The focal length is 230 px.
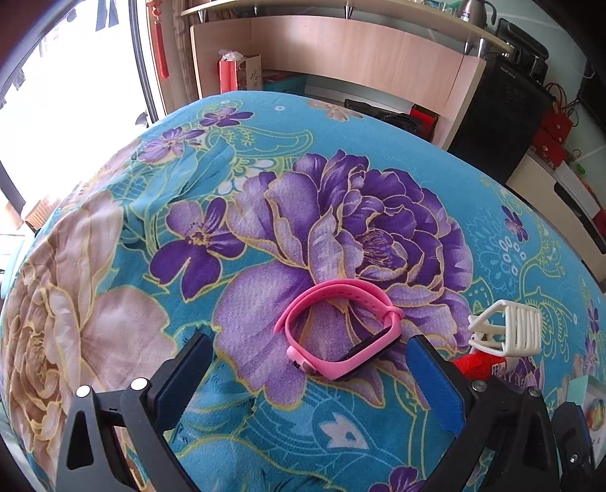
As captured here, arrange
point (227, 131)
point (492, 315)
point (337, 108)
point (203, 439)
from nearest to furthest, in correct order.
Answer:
1. point (203, 439)
2. point (492, 315)
3. point (227, 131)
4. point (337, 108)

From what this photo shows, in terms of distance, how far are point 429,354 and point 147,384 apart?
11.5cm

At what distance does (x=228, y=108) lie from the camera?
24.7cm

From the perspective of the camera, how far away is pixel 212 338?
4.61 inches

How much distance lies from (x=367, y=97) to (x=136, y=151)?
1413mm

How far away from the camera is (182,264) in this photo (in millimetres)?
133

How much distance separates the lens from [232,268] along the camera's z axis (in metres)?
0.14

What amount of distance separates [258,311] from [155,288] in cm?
7.1

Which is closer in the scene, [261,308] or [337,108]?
[261,308]

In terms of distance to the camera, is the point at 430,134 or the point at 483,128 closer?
the point at 483,128

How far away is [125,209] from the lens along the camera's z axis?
5.36 inches

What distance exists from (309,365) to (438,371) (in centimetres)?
5.8

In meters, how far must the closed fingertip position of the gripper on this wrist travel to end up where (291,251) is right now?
0.05

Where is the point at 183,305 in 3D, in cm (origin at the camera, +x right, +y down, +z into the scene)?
(-7.4, 2.3, 12.3)

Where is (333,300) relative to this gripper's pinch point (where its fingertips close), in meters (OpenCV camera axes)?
(0.015, -0.015, 0.003)

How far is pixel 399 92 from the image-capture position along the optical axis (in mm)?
890

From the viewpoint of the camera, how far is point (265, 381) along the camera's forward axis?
10.8 centimetres

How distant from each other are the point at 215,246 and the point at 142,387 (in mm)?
99

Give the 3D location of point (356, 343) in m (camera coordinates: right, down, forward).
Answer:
(0.027, 0.043, 0.122)

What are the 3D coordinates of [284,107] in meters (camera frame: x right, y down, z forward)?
(-0.030, -0.207, 0.250)

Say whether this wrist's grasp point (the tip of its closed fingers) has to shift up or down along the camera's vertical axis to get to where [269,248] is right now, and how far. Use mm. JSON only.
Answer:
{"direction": "up", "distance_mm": 46}

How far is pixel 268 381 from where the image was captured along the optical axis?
0.11 meters

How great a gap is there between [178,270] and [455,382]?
157 millimetres

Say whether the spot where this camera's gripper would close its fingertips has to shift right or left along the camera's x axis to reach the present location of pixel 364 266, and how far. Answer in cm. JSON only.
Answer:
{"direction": "right", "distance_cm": 3.7}

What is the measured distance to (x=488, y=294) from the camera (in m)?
0.14

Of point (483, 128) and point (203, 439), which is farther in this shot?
point (483, 128)

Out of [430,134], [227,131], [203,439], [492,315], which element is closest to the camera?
[203,439]
